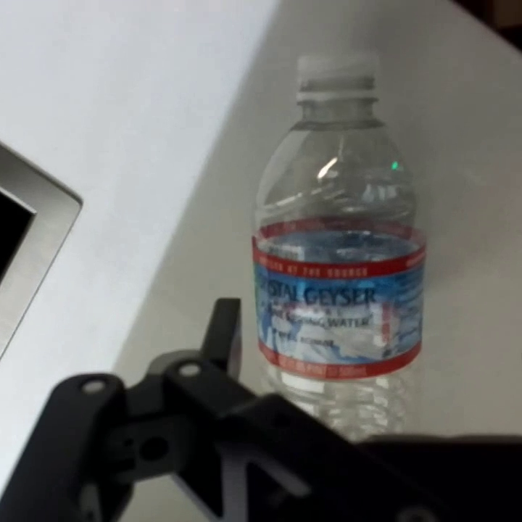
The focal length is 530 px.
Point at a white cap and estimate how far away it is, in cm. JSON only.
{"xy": [334, 75], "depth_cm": 16.9}
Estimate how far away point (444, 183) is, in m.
0.215
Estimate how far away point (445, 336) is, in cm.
23.3
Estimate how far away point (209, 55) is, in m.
0.214
